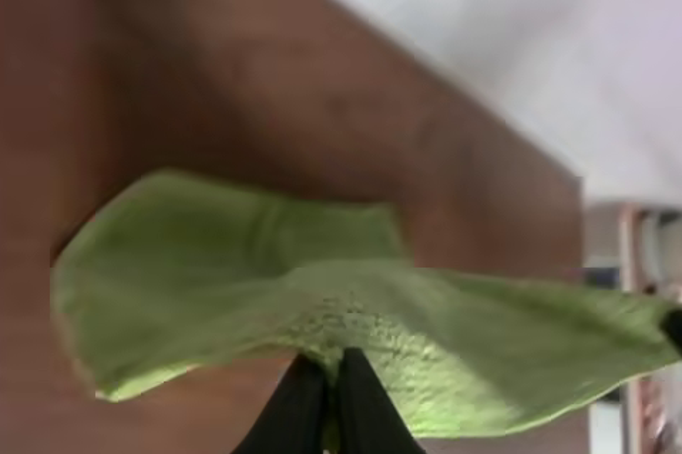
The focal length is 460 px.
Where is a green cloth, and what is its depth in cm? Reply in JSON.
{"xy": [217, 271], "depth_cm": 30.7}
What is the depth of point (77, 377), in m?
0.25
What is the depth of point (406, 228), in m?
0.48
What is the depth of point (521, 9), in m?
0.46
